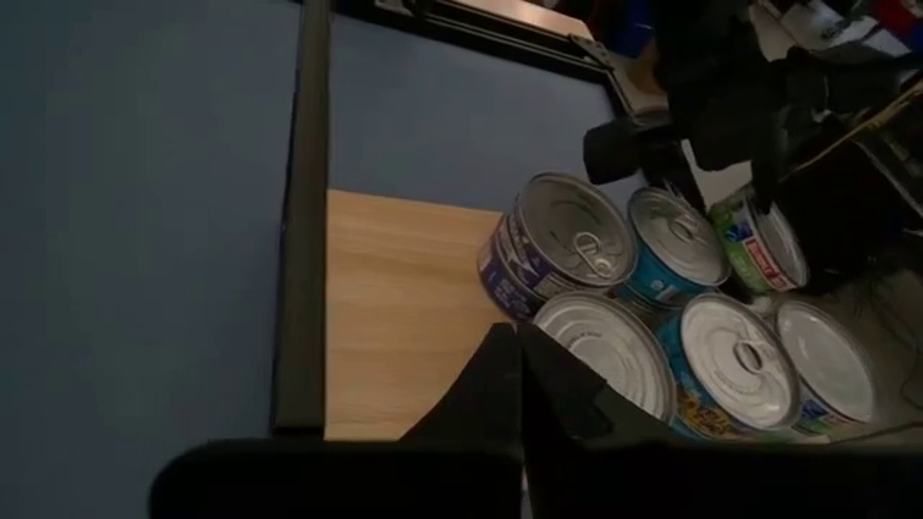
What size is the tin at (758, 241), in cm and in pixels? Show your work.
True size: about 7.8 cm
Edge pixels: (734, 192), (783, 290)
Size in pixels = sqrt((783 - 734)^2 + (290 - 192)^2) = 110 px
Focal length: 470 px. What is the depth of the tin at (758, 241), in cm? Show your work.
Distance = focal length * true size / size in pixels = 470 * 7.8 / 110 = 33.3 cm
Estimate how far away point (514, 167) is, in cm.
47.3
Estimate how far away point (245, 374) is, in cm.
27.0
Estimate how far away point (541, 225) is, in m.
0.28
